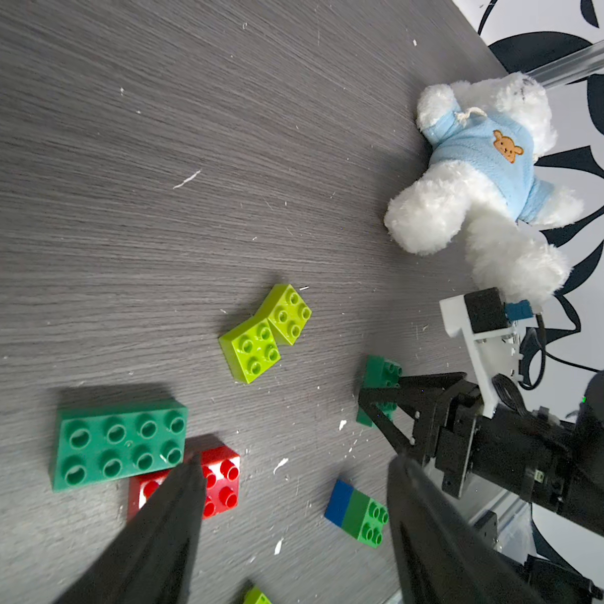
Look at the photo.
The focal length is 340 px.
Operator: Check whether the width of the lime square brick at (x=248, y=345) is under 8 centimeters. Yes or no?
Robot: Yes.
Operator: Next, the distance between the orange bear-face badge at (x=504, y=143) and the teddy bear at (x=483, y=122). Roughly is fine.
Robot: 3 centimeters.
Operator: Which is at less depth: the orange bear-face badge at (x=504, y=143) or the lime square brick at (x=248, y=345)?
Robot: The lime square brick.
